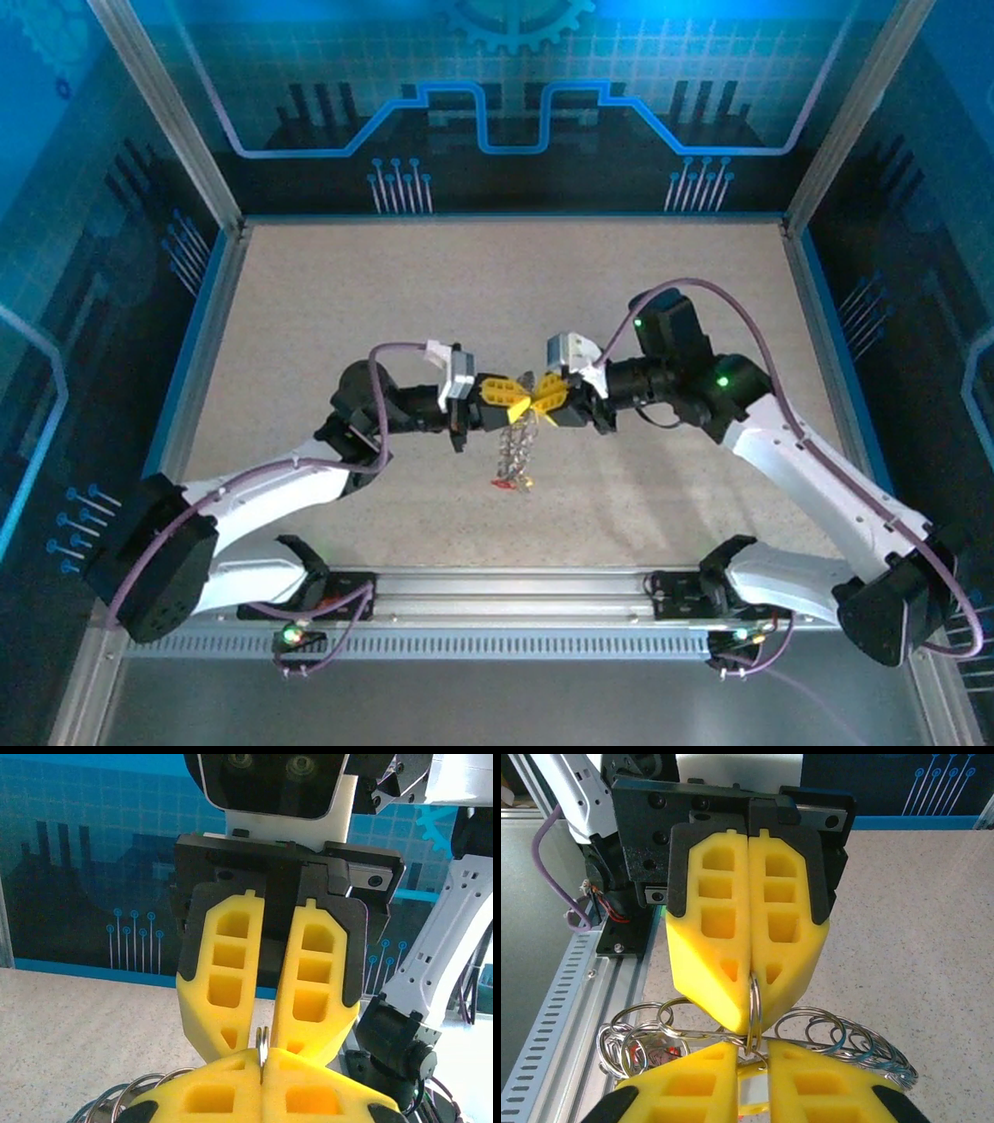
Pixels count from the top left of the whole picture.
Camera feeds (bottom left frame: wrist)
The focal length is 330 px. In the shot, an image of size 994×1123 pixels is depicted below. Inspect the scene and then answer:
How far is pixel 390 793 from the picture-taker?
0.205 m

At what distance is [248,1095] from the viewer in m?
0.066

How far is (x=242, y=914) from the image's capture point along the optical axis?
0.117 m

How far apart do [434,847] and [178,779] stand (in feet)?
1.628

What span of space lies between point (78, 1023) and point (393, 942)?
2.011 feet

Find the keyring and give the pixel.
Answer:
[262, 1041]

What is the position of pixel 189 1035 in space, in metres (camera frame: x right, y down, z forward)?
(-0.019, 0.033, 0.112)

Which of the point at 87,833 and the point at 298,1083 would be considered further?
the point at 87,833

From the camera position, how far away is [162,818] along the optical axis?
0.647 metres

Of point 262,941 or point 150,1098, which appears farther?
point 262,941

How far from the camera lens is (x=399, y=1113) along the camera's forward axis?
0.059 meters

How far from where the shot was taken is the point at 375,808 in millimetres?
207

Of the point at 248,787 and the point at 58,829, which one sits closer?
the point at 248,787

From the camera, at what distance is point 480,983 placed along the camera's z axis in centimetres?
68.0

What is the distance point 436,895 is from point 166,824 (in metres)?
0.550

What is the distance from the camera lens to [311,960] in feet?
0.357

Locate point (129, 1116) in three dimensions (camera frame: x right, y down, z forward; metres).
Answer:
(-0.021, 0.032, 0.059)

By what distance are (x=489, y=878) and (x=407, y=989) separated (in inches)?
5.77
